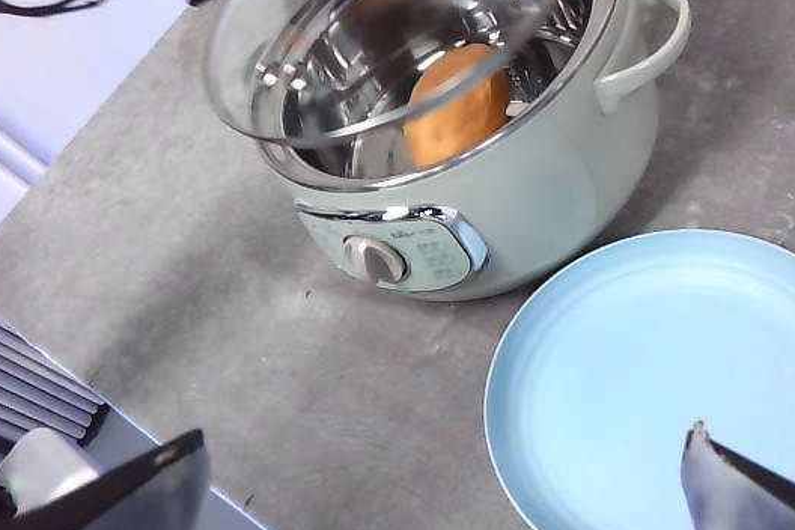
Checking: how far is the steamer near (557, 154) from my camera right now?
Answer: Around 13.9 inches.
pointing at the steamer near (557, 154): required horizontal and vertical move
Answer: Roughly 2.3 inches right and 0.9 inches up.
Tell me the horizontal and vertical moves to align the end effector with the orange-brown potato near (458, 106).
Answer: The move is 0.3 inches right and 1.7 inches up.
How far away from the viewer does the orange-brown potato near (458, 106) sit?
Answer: It's about 16.2 inches away.
